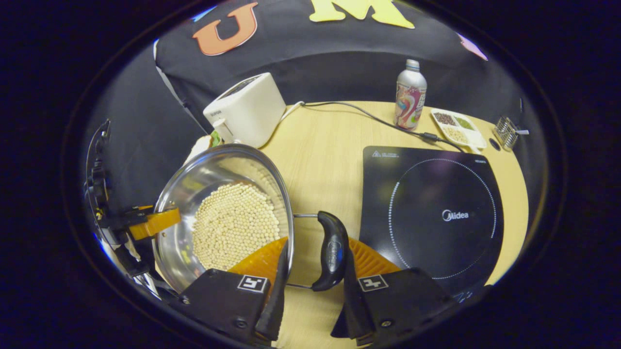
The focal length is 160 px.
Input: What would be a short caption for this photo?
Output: Robot gripper at a tabletop kitchen setup
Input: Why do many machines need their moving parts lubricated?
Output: Lubrication reduces friction, which limits wear and heat between the parts.
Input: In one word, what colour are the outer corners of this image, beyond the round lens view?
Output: Black
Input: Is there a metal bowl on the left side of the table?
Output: Yes, there is.
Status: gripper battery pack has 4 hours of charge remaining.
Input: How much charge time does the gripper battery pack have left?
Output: 4 hours
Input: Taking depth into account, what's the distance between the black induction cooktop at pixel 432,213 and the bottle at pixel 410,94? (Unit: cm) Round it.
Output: 27 cm
